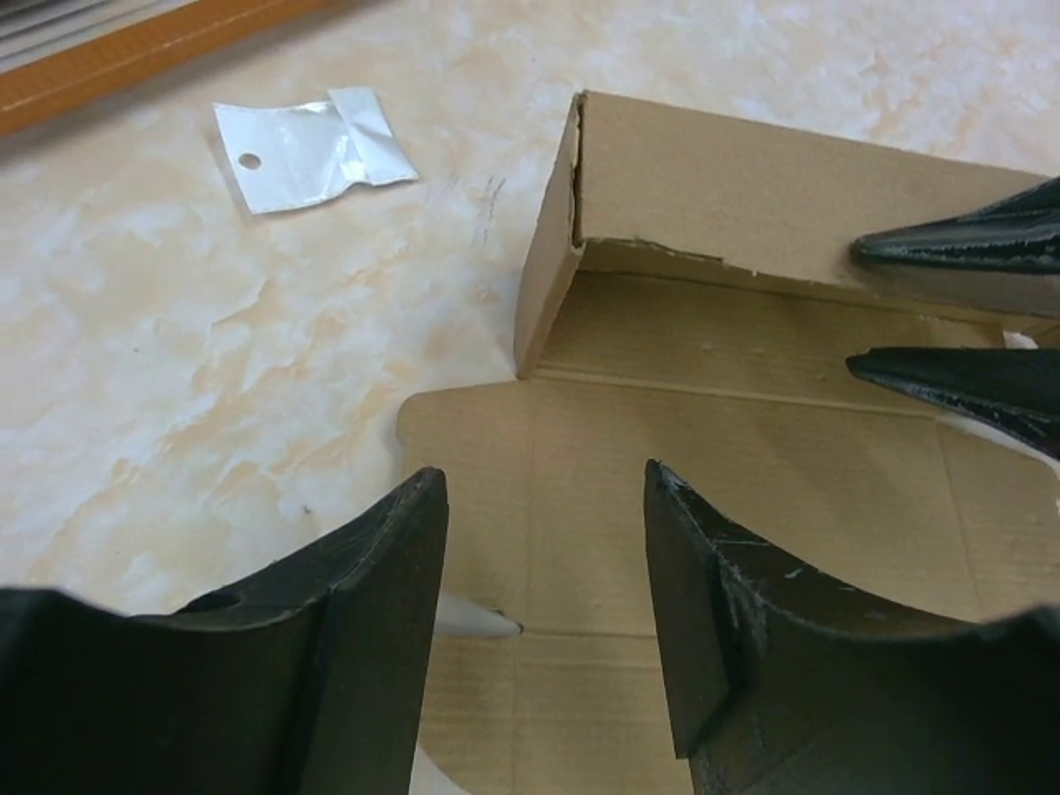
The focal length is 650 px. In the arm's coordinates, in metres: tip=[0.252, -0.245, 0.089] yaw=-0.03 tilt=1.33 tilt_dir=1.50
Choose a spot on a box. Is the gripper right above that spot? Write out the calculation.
Box: at (698, 305)
Where the gripper would land: (503, 553)
Error right in the image ~ 0.078 m
Error up in the image ~ 0.105 m
Image right, in the arm's axes = (cos(yaw), sin(yaw)) = (cos(-0.03), sin(-0.03)) = (1.000, -0.030)
Image up, in the arm's axes = (-sin(yaw), cos(yaw)) = (0.030, 1.000)
Move = error right * image right + error up * image up = 0.078 * (1.000, -0.030) + 0.105 * (0.030, 1.000) = (0.081, 0.103) m
New position = tip + move = (0.252, -0.245) + (0.081, 0.103) = (0.333, -0.142) m
Distance to move = sqrt(0.081**2 + 0.103**2) = 0.131 m
Lined up (within 0.02 m)? 0.131 >= 0.02, so no
